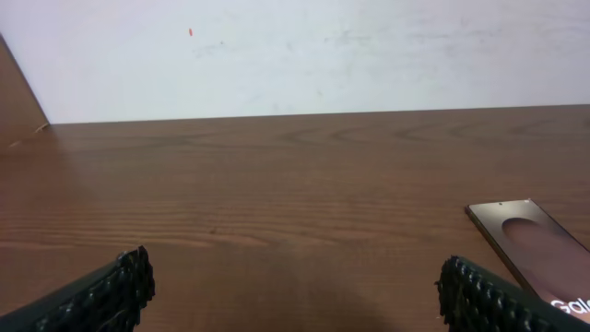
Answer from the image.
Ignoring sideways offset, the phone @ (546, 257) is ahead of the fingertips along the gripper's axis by 14 centimetres.
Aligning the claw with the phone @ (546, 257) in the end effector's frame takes 23 centimetres right and 13 centimetres down.
